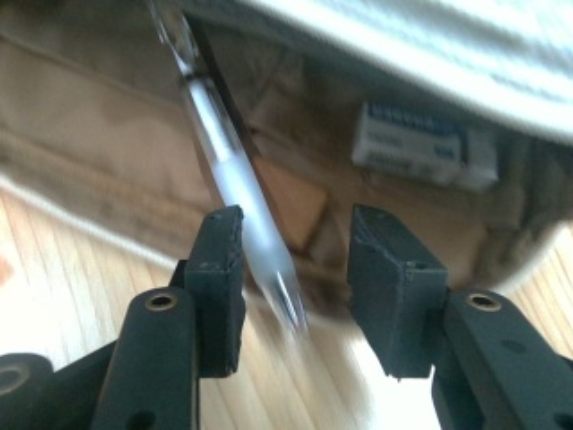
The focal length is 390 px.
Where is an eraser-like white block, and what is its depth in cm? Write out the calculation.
Location: (427, 142)
Edge pixels: (355, 130), (499, 166)
Span in the image = √((499 - 355)² + (166 - 130)²) = 148 px
Real span ≈ 4.6 cm
Distance = focal length × real span / span in the image = 390 × 4.6 / 148 = 12.1 cm
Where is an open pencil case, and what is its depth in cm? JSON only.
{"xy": [151, 169], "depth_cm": 13.7}
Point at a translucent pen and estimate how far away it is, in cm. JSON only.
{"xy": [231, 169], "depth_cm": 10.9}
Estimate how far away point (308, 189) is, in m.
0.127
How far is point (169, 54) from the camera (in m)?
0.152
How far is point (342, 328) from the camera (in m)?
0.118
